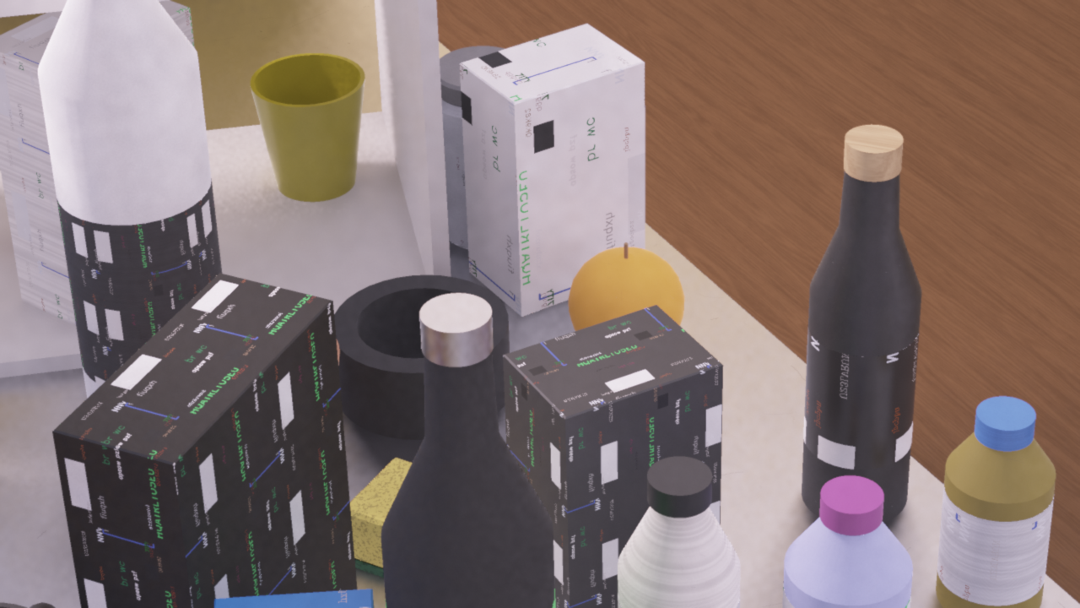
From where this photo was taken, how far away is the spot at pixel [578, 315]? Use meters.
1.50

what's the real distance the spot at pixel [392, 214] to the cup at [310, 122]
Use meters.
0.08

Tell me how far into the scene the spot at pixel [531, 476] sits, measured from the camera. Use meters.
1.27

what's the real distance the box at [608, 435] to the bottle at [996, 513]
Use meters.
0.21

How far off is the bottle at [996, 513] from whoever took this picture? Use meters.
1.27

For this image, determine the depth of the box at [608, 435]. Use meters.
1.23

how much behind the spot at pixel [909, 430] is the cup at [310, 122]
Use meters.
0.27

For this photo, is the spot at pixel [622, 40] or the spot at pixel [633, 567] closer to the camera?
spot at pixel [633, 567]

